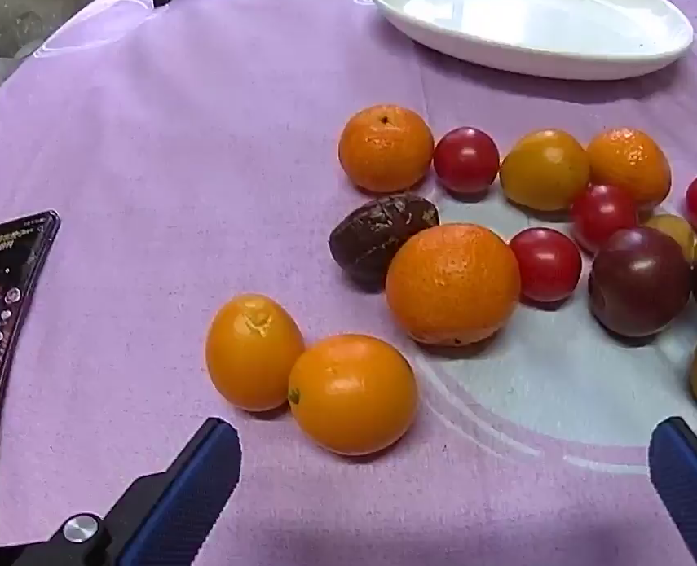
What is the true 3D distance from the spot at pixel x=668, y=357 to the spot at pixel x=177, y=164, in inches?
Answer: Straight line: 10.2 in.
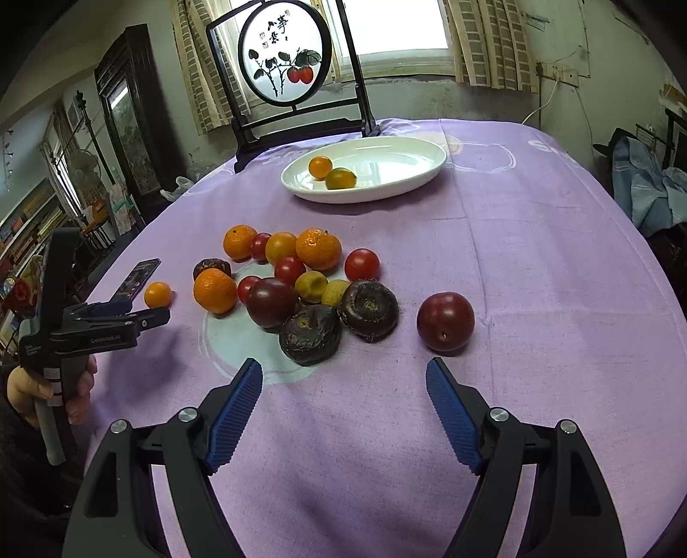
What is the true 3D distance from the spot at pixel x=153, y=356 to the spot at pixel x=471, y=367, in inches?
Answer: Straight line: 11.4 in.
